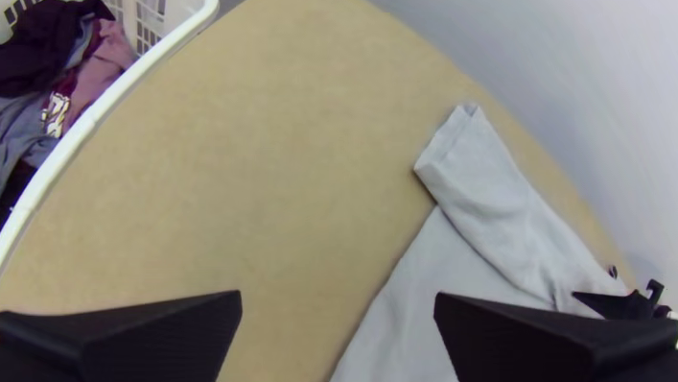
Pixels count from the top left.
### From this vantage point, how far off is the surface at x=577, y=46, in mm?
361 millimetres from the camera.

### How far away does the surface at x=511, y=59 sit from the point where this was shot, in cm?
Approximately 44.7 centimetres.

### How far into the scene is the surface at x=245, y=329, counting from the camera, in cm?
23.8 centimetres.

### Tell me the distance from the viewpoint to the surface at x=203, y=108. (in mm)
I'd say 283 millimetres.

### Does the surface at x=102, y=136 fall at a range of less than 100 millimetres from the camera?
No.

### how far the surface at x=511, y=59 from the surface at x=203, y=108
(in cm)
Just about 45.1 centimetres.

